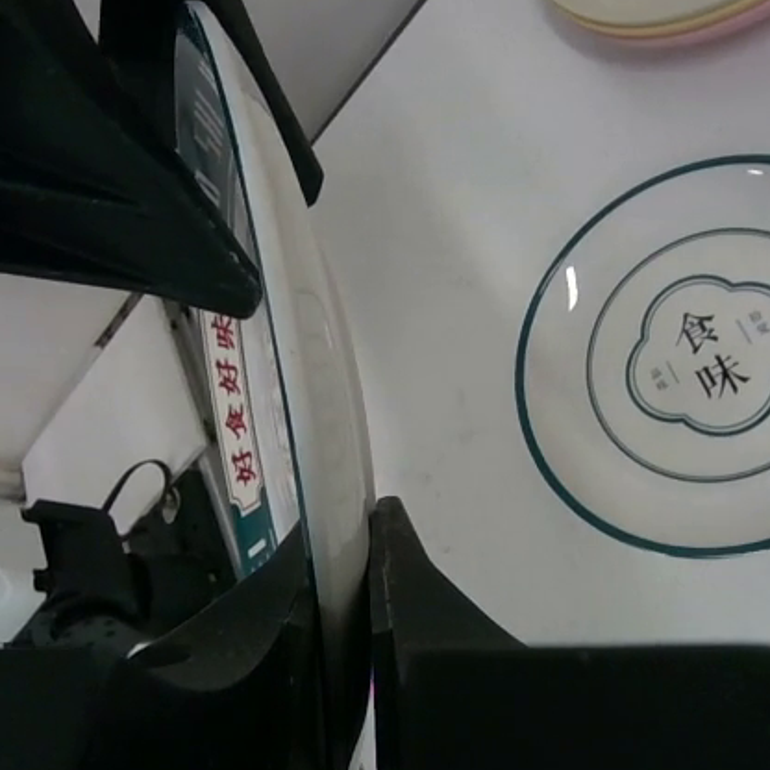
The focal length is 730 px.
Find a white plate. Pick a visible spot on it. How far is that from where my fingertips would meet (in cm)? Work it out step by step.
Where the fingertips would meet: pixel (358, 513), depth ≈ 14.9 cm
White plate: pixel (733, 343), depth ≈ 32.0 cm
Forward = object depth - fingertip depth = 32.0 - 14.9 = 17.1 cm
Right of the fingertips ≈ 15.9 cm
Down from the fingertips ≈ -5.2 cm
Total distance = sqrt(forward^2 + right^2 + down^2) = sqrt(17.1^2 + 15.9^2 + (-5.2)^2) = 23.9 cm
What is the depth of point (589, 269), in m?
0.371
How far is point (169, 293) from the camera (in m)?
0.190
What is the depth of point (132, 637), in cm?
45.5
